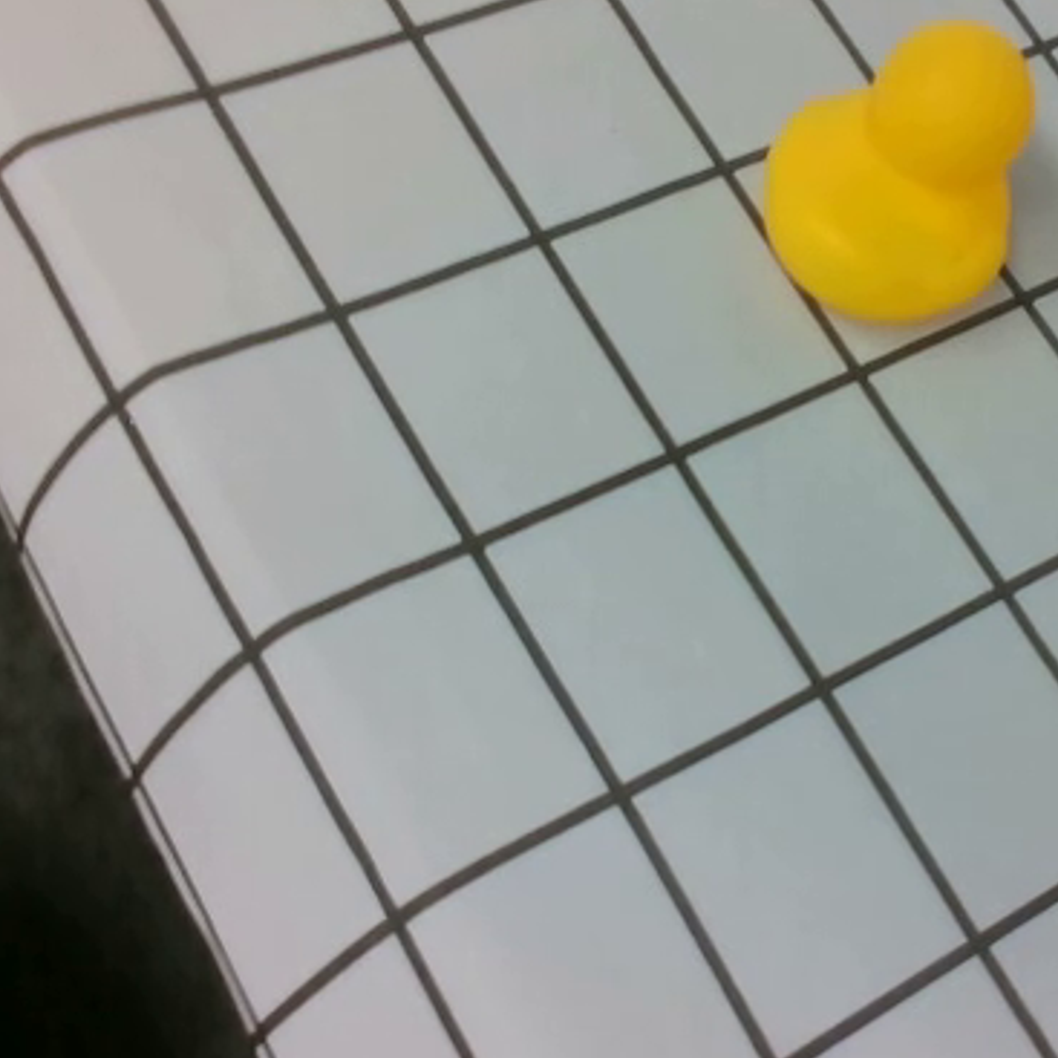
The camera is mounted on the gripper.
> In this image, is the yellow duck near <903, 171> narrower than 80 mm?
yes
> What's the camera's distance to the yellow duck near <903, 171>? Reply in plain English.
I'd say 309 mm.
